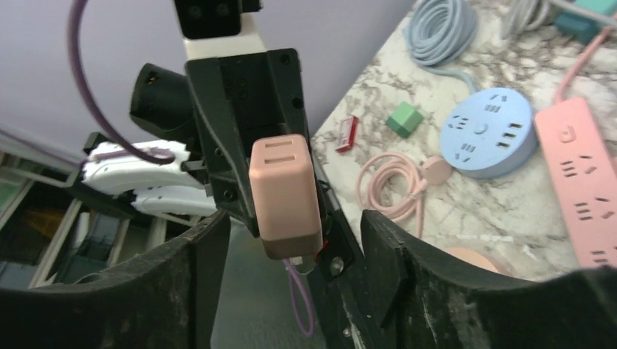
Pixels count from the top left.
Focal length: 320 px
Query: Horizontally, relative to the green cube near (405, 118), is the plug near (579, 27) left or right in the picture?
Result: Right.
Query: Against the pink power strip, is the green cube near (405, 118) farther from or nearer to the camera? Reply farther or closer.
Result: Farther.
Query: Moving the pink power strip horizontally to reach the green cube near (405, 118): right or left?
Result: Left.
Query: Which lateral direction decreases the gripper's distance from the blue round socket hub?
Result: Right.
Query: would the gripper's fingertips end up short of the blue round socket hub after going 9 centimeters forward? Yes or no?
Result: Yes.
Query: If someone slid the plug over to the green cube near (405, 118), would it travel up or down in the frame?
Result: Down.
Query: What is the depth of the green cube near (405, 118) relative to the plug, as seen from the camera: farther or closer?
Result: Farther.
Query: Should the pink power strip go down or up in the frame in order to reach the plug?
Result: Up.
